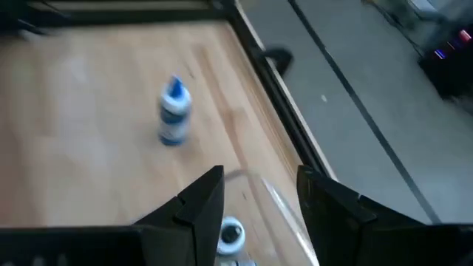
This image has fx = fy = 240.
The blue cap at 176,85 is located 6.2in from the end effector's fingertips.
